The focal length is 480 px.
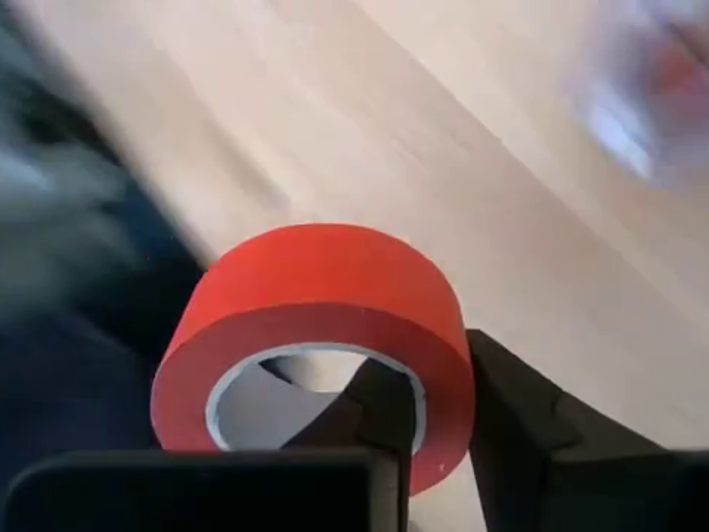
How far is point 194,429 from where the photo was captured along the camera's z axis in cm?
9.3

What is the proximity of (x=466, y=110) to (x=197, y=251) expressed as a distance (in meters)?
0.210

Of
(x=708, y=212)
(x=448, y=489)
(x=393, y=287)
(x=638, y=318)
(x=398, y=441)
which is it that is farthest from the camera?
(x=448, y=489)

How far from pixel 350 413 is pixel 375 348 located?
1.5cm

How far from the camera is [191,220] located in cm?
29.0

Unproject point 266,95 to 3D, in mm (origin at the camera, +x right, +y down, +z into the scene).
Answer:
(-36, -70, 199)

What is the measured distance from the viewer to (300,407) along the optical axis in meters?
0.117

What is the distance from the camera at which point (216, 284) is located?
9.1cm

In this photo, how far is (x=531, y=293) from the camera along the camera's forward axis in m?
0.146

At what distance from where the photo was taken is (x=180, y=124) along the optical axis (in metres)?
0.256

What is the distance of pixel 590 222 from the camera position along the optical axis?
12.5 centimetres

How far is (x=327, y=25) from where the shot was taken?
164 millimetres

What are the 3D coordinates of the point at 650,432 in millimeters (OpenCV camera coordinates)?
(88, 50, 135)

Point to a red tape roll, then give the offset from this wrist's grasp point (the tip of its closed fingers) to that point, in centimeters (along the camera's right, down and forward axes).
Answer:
(315, 333), offset (-2.4, -0.8, -2.9)

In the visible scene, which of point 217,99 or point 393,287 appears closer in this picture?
point 393,287

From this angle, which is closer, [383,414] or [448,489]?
[383,414]

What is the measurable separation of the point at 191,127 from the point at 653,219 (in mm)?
217

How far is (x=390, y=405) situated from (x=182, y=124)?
0.228 metres
